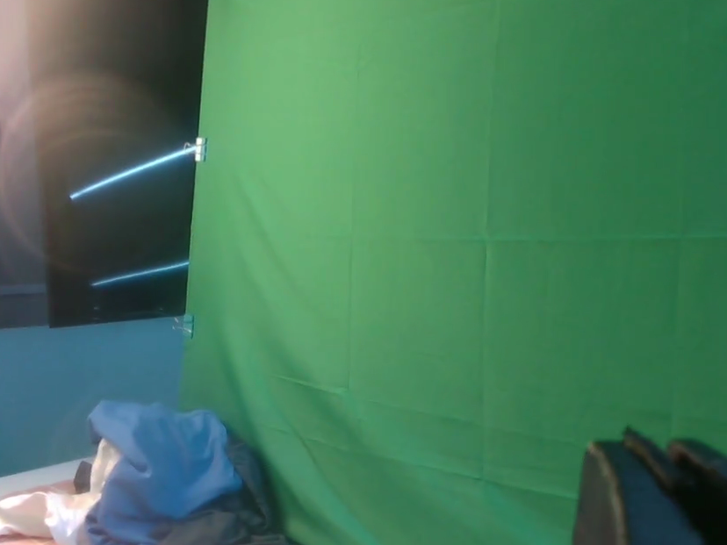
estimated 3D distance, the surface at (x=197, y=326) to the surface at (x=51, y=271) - 376 millimetres
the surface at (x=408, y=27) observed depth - 907 millimetres
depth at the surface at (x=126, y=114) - 1475 millimetres
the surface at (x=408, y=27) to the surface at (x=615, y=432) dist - 492 millimetres
